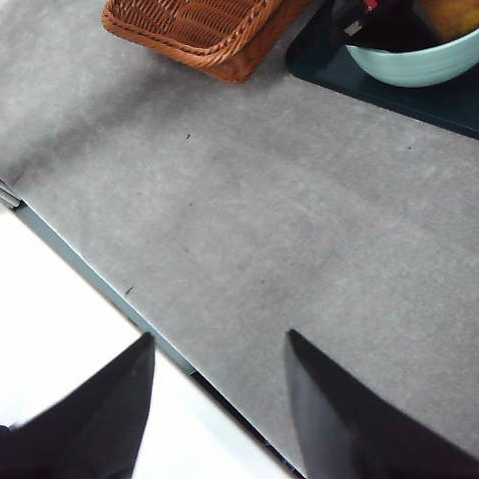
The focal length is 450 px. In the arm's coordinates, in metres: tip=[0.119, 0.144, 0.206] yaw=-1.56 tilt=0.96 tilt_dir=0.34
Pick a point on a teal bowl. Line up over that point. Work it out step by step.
Teal bowl: at (434, 65)
Spot straight below the gripper: (349, 430)
Gap right in the picture ≈ 0.094 m
Gap up in the picture ≈ 0.207 m
Picture right, in the arm's axes = (cos(yaw), sin(yaw)) = (cos(-1.56), sin(-1.56)) = (0.011, -1.000)
Picture up, in the arm's axes = (-sin(yaw), cos(yaw)) = (1.000, 0.011)
Move = gap right · picture right + gap up · picture up = 0.094 · (0.011, -1.000) + 0.207 · (1.000, 0.011) = (0.208, -0.092) m
Target = tip + move = (0.119, 0.144) + (0.208, -0.092) = (0.327, 0.052) m
Length of the move = √(0.208² + (-0.092)²) = 0.227 m
Lined up already (within 0.02 m)? 0.227 ≥ 0.02, so no
